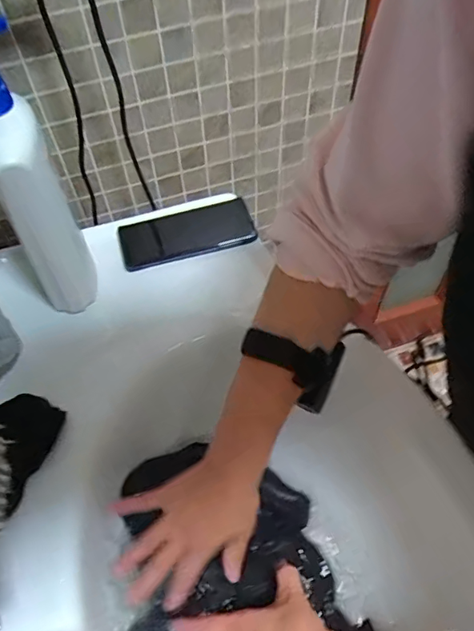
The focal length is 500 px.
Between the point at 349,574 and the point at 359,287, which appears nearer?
the point at 359,287

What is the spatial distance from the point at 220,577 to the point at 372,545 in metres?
0.162

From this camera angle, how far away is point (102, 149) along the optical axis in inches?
28.38

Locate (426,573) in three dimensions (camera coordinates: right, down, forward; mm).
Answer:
(189, 258, 486)

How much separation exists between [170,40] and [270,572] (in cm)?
62.6

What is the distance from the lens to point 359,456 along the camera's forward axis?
1.813ft

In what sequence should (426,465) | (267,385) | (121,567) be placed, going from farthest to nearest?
1. (426,465)
2. (121,567)
3. (267,385)

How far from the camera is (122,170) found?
29.87 inches

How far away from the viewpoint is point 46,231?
51.4 centimetres

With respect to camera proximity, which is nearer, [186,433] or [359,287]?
[359,287]

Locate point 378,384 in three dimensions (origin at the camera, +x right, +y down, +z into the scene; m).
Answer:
(0.160, 0.079, 0.567)

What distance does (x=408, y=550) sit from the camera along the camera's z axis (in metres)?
0.503

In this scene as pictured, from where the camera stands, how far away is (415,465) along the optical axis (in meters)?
0.543

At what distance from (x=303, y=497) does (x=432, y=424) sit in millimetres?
167

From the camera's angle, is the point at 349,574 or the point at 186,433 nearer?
the point at 349,574

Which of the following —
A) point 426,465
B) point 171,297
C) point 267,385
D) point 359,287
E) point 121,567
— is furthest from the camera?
point 171,297

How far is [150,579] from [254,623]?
109mm

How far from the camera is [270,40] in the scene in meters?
0.685

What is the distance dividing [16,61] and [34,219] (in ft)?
0.758

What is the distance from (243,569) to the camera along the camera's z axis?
0.476 meters

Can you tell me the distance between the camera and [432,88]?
0.795 feet

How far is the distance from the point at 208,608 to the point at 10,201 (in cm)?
43.9

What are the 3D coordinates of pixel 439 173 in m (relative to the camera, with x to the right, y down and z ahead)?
(0.108, -0.075, 0.276)
